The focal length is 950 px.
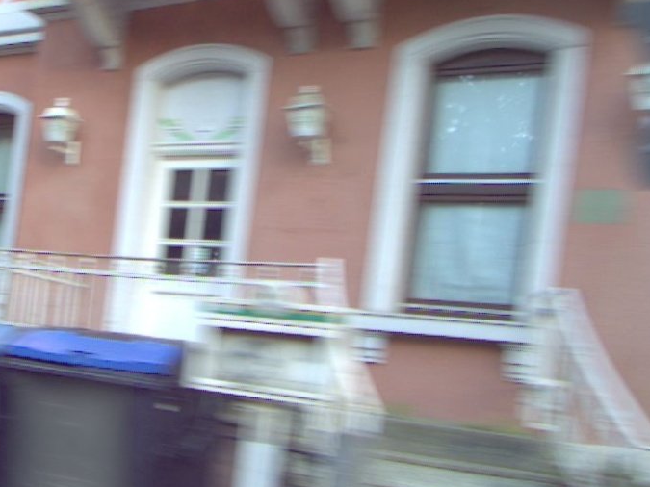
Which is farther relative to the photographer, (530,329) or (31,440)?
(530,329)

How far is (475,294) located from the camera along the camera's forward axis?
25.7 ft

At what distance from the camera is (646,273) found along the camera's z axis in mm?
7210

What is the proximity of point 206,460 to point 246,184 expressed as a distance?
2.99 metres

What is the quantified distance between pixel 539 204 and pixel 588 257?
20.2 inches

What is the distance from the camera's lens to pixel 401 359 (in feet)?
25.4

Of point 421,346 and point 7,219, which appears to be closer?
point 421,346

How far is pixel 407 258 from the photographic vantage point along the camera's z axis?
8016mm

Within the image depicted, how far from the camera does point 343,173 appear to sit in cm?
821

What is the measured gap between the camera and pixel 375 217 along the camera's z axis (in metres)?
8.04

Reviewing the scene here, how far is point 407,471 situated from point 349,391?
3.51ft

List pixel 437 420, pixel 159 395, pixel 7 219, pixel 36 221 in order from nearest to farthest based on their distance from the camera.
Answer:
pixel 159 395
pixel 437 420
pixel 36 221
pixel 7 219

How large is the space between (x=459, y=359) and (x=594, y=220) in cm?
131

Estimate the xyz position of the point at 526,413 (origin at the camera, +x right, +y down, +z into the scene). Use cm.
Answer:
(140, 118, 714)

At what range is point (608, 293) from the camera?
23.8 ft

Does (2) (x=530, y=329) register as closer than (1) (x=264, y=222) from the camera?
Yes

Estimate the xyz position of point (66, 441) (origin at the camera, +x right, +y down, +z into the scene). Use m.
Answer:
(-1.58, 1.17, 5.66)

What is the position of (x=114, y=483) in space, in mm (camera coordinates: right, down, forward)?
(-1256, 1390, 5535)

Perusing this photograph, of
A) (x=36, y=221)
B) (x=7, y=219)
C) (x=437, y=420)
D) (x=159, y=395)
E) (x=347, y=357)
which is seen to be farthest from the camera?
(x=7, y=219)

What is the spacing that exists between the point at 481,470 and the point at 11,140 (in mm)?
7577

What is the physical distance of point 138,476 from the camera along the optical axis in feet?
17.8

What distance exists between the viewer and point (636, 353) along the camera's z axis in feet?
23.4

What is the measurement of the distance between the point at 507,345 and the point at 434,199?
1304 mm
